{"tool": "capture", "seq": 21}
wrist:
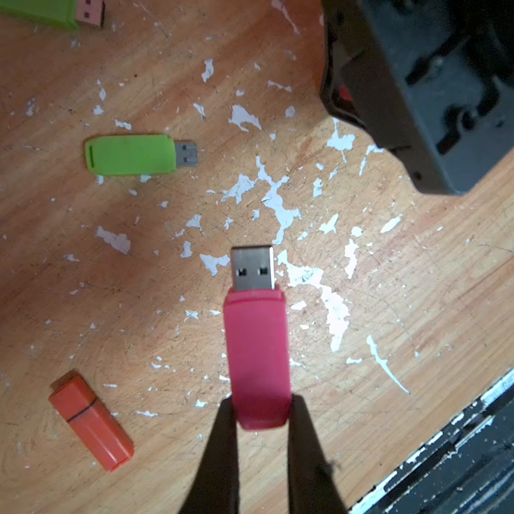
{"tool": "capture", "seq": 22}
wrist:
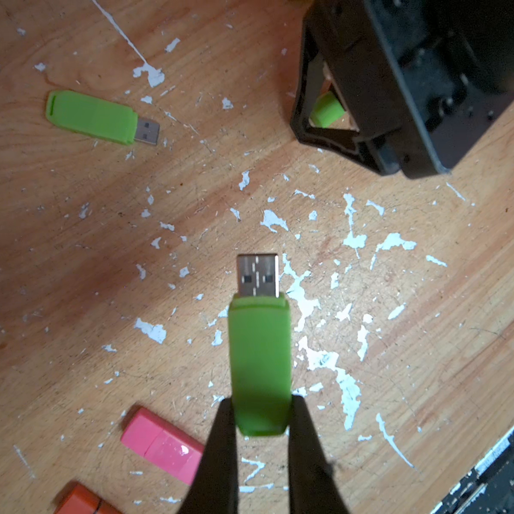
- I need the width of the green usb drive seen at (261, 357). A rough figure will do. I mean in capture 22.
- 18 millimeters
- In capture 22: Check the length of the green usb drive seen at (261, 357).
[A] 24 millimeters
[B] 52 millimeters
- B
